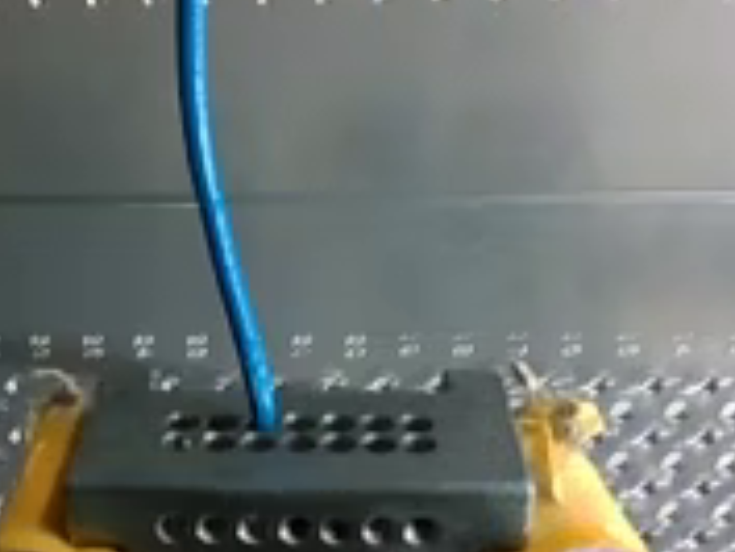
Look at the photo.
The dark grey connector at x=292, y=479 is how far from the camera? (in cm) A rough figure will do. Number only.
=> 11
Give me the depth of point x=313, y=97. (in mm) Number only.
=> 462
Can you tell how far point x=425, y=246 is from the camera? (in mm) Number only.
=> 470
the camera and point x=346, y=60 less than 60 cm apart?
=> Yep
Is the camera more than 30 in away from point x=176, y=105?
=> Nope
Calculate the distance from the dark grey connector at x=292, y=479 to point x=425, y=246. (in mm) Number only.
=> 361
